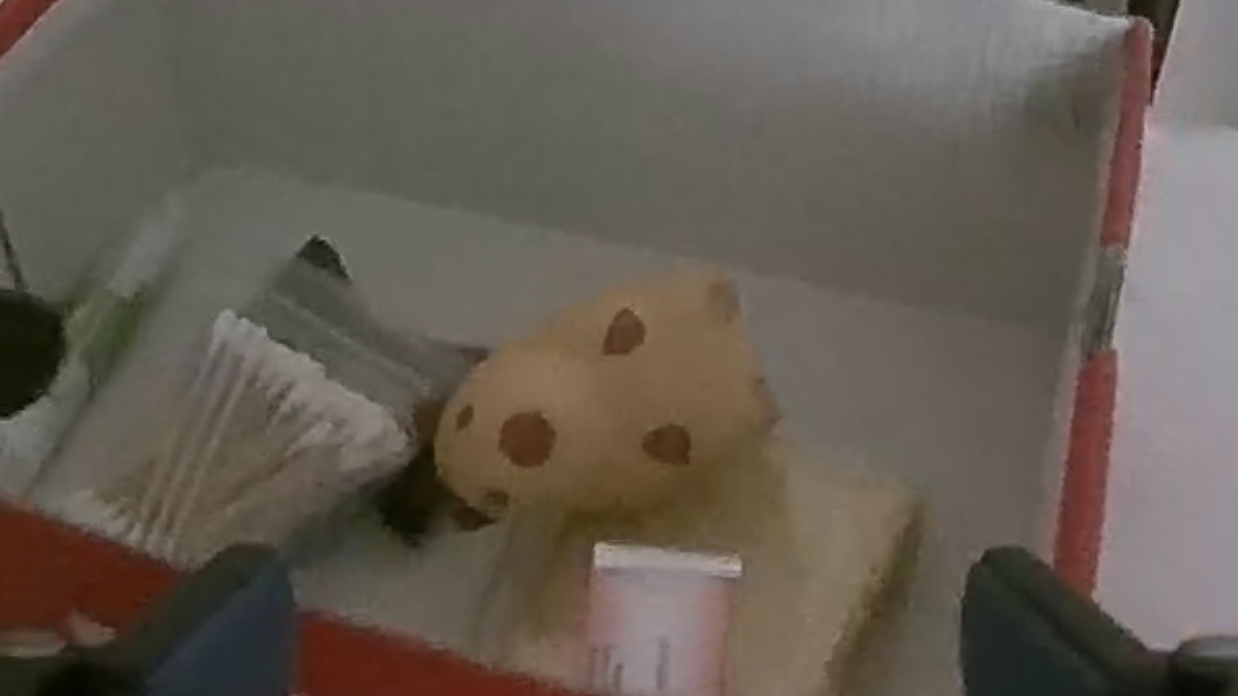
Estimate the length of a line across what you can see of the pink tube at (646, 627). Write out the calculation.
Physical size ~ 2.7 cm
Edge pixels: (584, 618), (724, 639)
Size in pixels = sqrt((724 - 584)**2 + (639 - 618)**2) = 142 px
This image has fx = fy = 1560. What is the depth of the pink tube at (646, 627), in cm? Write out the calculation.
Depth = focal length * physical size / size in pixels = 1560 * 2.7 / 142 = 29.7 cm
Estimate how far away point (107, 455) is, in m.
0.393
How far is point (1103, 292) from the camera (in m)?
0.300
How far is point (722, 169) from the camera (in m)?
0.427
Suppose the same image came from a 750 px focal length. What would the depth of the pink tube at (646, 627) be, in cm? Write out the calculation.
Depth = focal length * physical size / size in pixels = 750 * 2.7 / 142 = 14.3 cm
